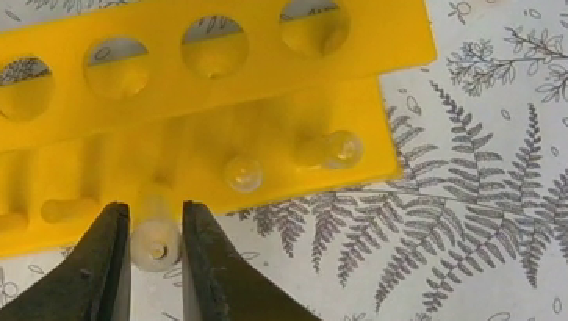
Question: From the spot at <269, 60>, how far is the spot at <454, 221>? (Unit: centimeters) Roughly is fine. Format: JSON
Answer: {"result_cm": 14}

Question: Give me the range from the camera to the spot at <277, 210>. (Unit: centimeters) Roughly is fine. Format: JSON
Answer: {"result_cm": 30}

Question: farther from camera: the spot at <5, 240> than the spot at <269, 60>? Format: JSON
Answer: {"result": true}

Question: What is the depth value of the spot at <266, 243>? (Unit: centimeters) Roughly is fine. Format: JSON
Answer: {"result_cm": 30}

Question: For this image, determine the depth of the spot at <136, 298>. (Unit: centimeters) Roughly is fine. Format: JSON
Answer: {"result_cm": 30}

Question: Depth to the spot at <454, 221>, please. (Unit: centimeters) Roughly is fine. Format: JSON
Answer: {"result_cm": 31}

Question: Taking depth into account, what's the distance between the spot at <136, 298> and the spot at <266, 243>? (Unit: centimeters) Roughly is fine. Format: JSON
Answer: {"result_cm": 6}

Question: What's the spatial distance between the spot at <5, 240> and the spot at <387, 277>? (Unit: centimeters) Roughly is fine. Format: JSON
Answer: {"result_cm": 17}

